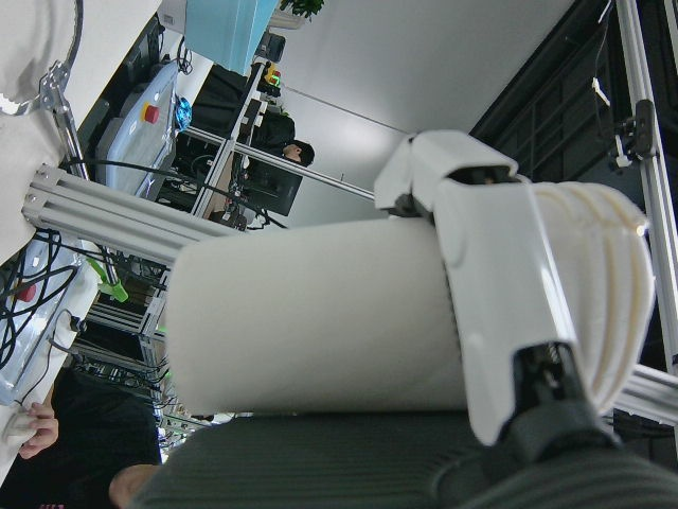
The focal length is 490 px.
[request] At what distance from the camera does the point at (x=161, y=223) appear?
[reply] 570 millimetres.
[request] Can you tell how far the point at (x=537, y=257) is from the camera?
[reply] 89 millimetres.
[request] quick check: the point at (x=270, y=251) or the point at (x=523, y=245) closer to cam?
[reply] The point at (x=523, y=245).
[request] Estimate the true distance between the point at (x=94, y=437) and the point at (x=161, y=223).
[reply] 884 millimetres.
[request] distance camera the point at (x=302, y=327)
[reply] 106 millimetres.
